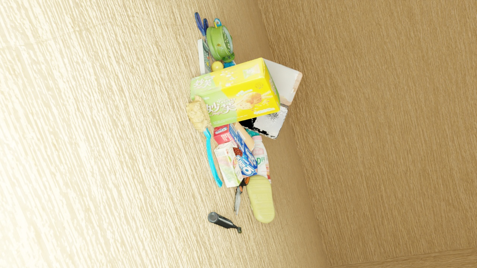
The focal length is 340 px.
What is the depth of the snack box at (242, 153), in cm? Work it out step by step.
Edges: (219, 126), (256, 174)
Real span across the view ≈ 18.9 cm
Span in the image = √((256 − 219)² + (174 − 126)²) = 61 px
Depth = focal length × real span ÷ span in the image = 340 × 18.9 ÷ 61 = 105.3 cm
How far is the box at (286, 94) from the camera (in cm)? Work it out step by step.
Edges: (285, 66), (259, 133)
Real span across the view ≈ 26.4 cm
Span in the image = √((285 − 259)² + (133 − 66)²) = 72 px
Depth = focal length × real span ÷ span in the image = 340 × 26.4 ÷ 72 = 124.7 cm
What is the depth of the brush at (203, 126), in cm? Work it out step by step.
Edges: (193, 100), (221, 186)
Real span across the view ≈ 23.6 cm
Span in the image = √((221 − 193)² + (186 − 100)²) = 90 px
Depth = focal length × real span ÷ span in the image = 340 × 23.6 ÷ 90 = 89.2 cm
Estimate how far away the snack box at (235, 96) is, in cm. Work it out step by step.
Edges: (191, 98), (270, 74)
Real span across the view ≈ 22.6 cm
Span in the image = √((270 − 191)² + (98 − 74)²) = 83 px
Depth = focal length × real span ÷ span in the image = 340 × 22.6 ÷ 83 = 92.6 cm
